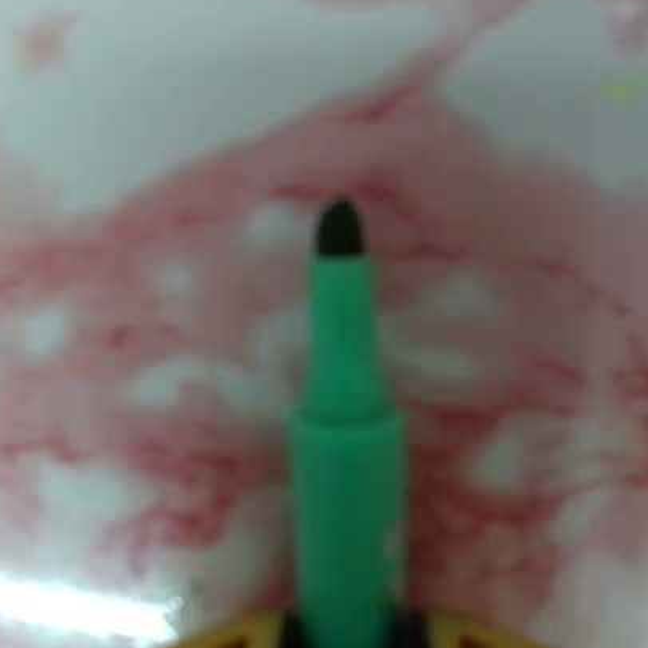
**Question:** how far is the green marker pen at 345,495 off the gripper centerline, left or right? Give it in centimetres. Reply in plain English.
**Answer:** My estimate is 0.4 cm left.

**Question:** Where is the green marker pen at 345,495 vertically relative to where my hand is pointing, in the wrist camera image? Give it in centimetres. Reply in plain English.
**Answer:** Target offset 3.0 cm up.

**Question:** For this image, determine the depth of the green marker pen at 345,495. Give it in centimetres. Reply in plain English.
**Answer:** Maybe 7.8 cm.

